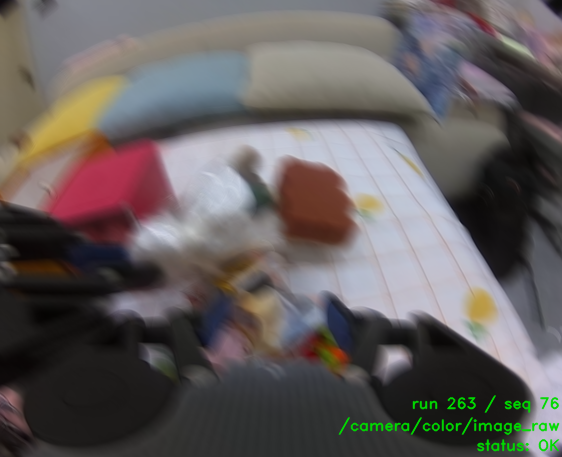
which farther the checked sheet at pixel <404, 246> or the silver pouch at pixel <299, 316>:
the checked sheet
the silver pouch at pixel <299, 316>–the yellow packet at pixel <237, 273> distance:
5.4 centimetres
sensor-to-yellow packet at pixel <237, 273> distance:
15.5 centimetres
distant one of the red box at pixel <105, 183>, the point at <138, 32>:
the point at <138, 32>
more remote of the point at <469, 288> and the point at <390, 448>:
the point at <469, 288>
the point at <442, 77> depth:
51.4 centimetres
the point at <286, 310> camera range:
17.4 centimetres
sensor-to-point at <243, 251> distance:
15.0 centimetres
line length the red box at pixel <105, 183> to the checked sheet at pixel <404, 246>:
31.9 centimetres
